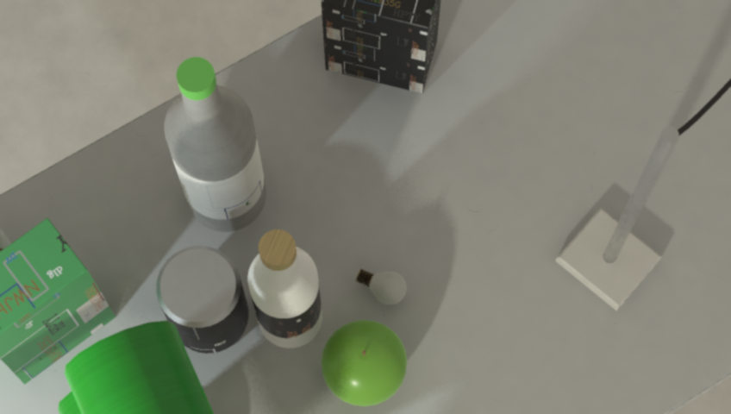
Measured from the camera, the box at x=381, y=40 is 1.5 metres away.
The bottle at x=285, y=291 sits 1.4 metres from the camera.
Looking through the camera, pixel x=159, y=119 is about 1.6 metres away.
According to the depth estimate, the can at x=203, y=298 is 1.5 metres from the camera.
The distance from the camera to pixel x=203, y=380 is 1.6 metres.
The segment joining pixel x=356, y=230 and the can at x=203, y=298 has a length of 0.2 metres.
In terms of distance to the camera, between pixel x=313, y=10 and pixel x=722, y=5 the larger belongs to pixel x=313, y=10.
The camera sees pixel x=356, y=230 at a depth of 1.6 metres.
